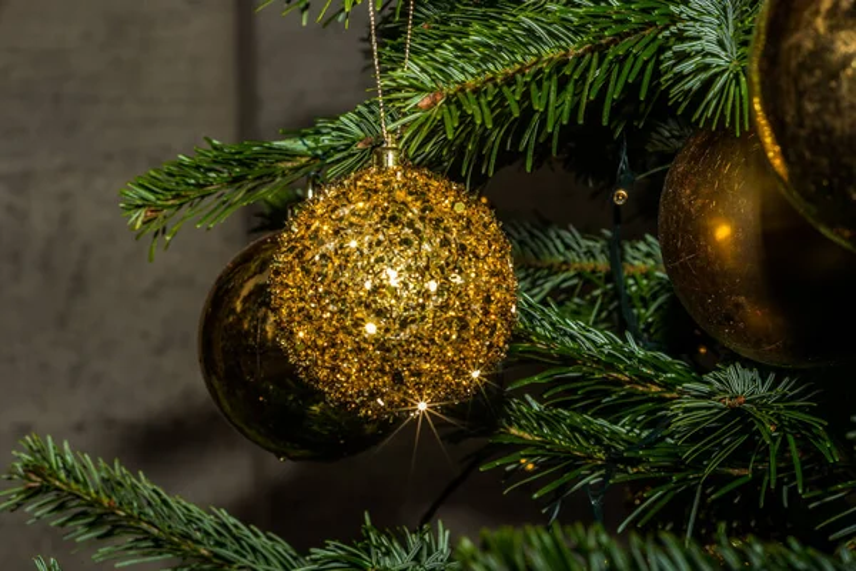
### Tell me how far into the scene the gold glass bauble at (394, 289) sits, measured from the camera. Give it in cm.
43.3

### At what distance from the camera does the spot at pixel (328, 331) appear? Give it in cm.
43.9

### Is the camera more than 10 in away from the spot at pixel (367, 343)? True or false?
True.

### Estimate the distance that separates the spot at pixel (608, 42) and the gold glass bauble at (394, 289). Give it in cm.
10.5

